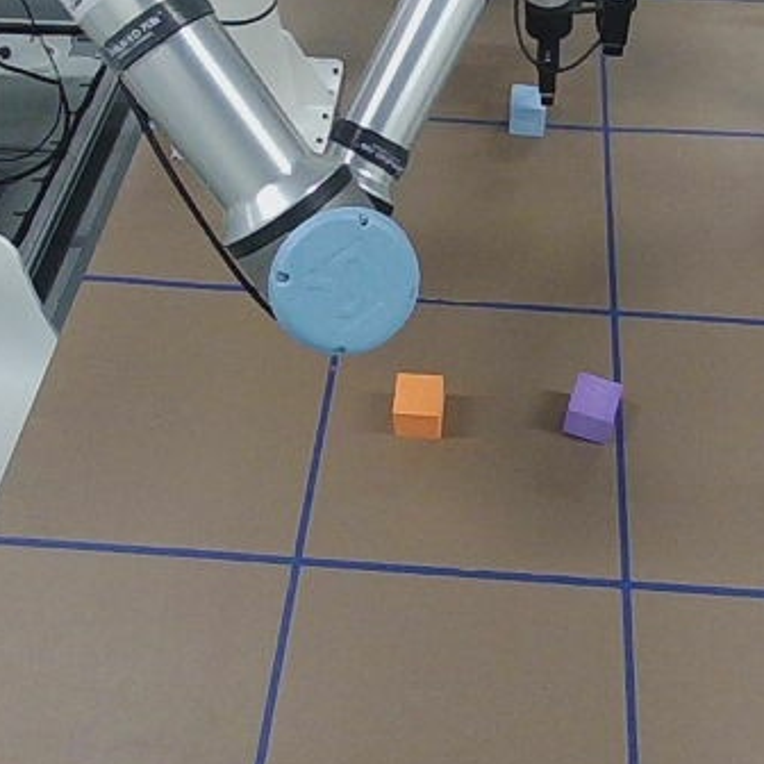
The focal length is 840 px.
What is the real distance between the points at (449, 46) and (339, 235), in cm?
26.4
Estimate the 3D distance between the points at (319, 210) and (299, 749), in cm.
61.4
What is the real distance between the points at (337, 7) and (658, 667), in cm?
131.8
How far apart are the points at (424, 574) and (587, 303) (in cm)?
46.9
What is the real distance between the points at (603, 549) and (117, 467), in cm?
63.0
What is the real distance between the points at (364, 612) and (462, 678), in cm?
13.5
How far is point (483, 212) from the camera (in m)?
1.35
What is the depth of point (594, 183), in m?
1.39
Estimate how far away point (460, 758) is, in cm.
89.6
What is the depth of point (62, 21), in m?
0.58
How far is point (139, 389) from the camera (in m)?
1.16
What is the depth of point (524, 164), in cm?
140.9
